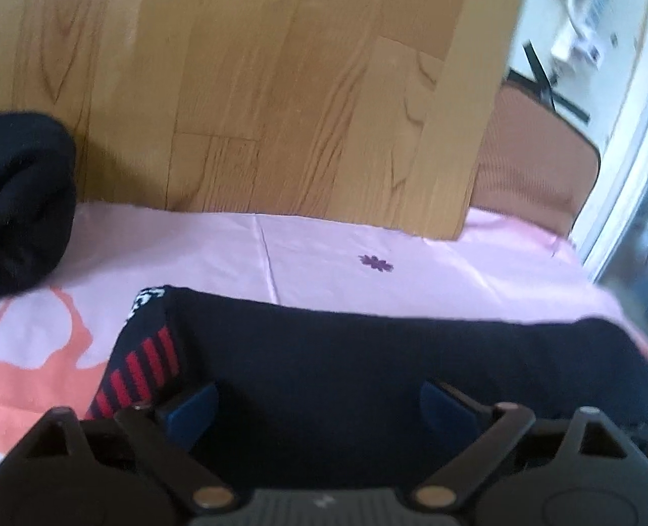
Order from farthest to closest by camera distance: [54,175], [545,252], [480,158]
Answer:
[545,252]
[480,158]
[54,175]

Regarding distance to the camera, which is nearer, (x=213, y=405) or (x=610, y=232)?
(x=213, y=405)

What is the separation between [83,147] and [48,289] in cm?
17.5

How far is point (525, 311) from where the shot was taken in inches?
13.75

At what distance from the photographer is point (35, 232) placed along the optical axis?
0.174m

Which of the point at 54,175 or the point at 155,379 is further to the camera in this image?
the point at 54,175

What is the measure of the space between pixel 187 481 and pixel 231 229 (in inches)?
11.59

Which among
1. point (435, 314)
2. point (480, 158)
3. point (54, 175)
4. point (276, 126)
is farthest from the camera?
point (480, 158)

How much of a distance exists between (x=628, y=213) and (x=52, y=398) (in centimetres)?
83.4

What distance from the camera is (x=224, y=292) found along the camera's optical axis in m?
0.247

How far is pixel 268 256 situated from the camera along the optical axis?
1.016ft

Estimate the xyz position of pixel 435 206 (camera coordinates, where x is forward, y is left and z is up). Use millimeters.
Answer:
(449, -139, 72)

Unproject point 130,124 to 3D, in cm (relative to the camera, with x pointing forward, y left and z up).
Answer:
(30.2, 18.2, 13.5)

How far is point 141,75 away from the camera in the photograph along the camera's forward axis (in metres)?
0.282

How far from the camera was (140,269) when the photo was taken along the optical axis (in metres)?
0.242

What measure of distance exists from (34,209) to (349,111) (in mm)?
305

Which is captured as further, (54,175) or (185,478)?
(54,175)

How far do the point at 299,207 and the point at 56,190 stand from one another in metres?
0.264

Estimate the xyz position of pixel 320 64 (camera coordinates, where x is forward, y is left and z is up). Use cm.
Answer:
(33.2, 0.3, 19.7)

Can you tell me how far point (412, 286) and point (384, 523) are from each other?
0.292 meters

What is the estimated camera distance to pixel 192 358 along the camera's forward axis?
145mm

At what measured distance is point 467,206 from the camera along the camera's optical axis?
0.456 metres

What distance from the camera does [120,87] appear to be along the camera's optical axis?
0.280 m
